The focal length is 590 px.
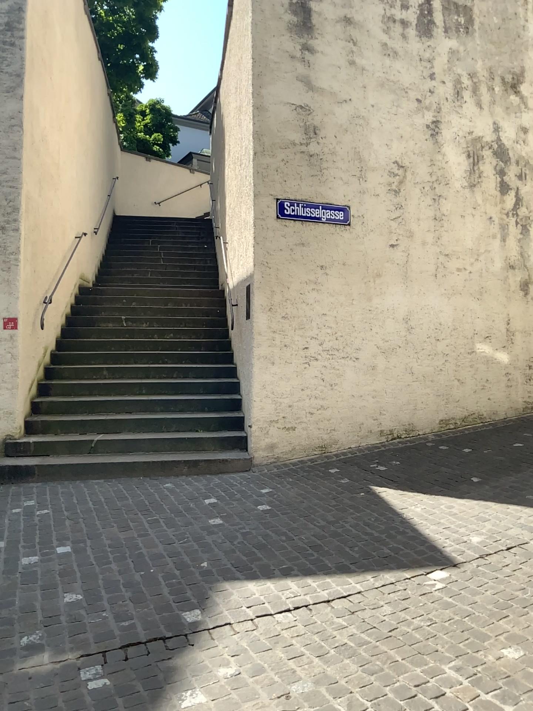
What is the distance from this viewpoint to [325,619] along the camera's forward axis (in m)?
3.06

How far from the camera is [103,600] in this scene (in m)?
3.30

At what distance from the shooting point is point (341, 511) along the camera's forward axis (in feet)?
15.2

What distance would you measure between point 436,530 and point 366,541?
0.53 metres

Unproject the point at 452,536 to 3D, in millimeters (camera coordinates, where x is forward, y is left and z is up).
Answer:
(4086, -1276, -1260)

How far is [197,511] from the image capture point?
469 cm

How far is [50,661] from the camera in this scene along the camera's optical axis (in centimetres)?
274

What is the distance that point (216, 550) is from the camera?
3.98 meters

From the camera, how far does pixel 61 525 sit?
14.3 feet

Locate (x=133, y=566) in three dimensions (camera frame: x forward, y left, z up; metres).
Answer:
(3.71, 0.84, -1.33)

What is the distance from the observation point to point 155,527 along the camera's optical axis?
171 inches

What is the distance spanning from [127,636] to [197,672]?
51 cm

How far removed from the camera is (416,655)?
8.71 ft

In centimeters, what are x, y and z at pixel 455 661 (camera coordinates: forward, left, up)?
(259, -82, -135)
